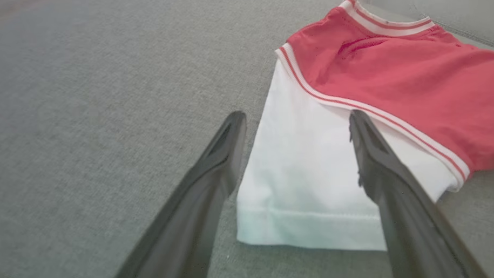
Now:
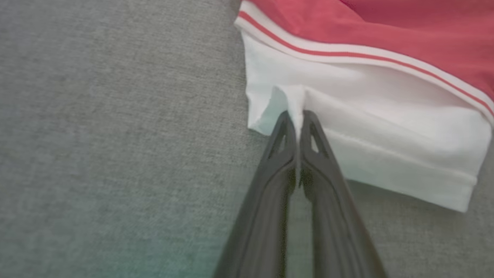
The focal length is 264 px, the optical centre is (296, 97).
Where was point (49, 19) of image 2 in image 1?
[244, 82]
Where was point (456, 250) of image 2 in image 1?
out of view
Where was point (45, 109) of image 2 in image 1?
[250, 141]
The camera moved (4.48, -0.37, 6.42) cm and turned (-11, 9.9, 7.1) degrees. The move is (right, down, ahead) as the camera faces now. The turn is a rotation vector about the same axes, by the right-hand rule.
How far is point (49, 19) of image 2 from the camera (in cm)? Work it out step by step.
In image 1: (244, 82)
Lens distortion: too large to triangulate
Estimated depth ≈ 12.7 cm
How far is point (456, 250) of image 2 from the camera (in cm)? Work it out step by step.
In image 1: out of view, so can't triangulate
Estimated depth ≈ 11.7 cm
